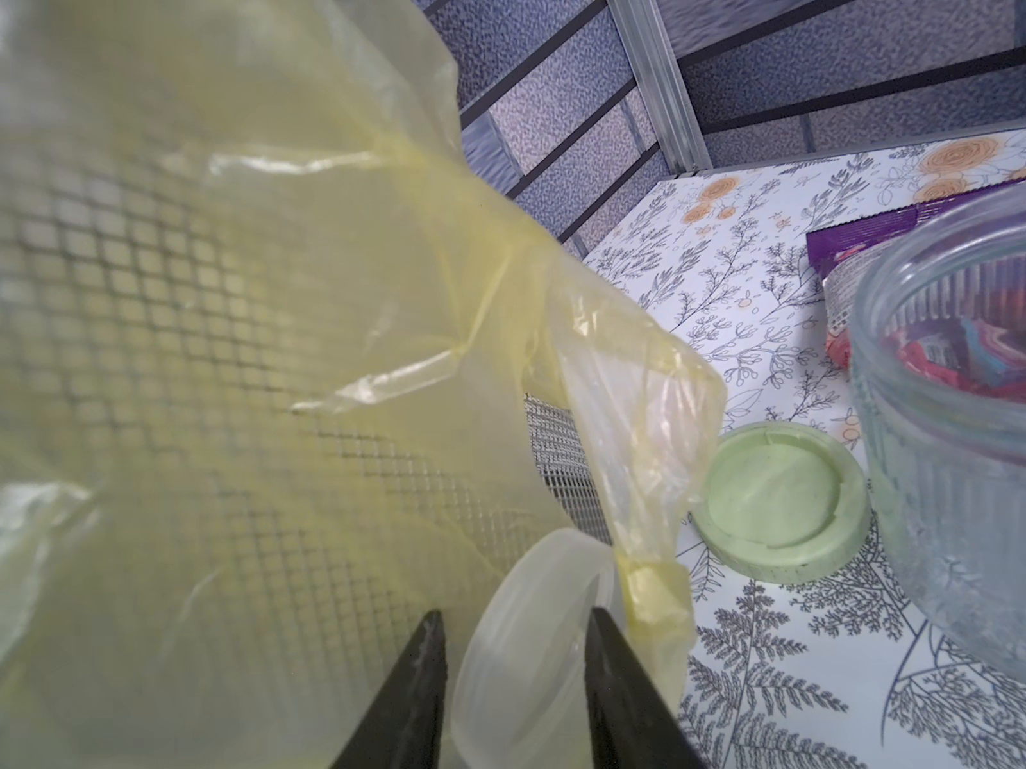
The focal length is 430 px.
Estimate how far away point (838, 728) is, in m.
0.161
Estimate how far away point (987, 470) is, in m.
0.092
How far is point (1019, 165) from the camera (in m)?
0.280
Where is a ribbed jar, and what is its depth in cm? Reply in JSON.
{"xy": [992, 478], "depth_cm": 9.3}
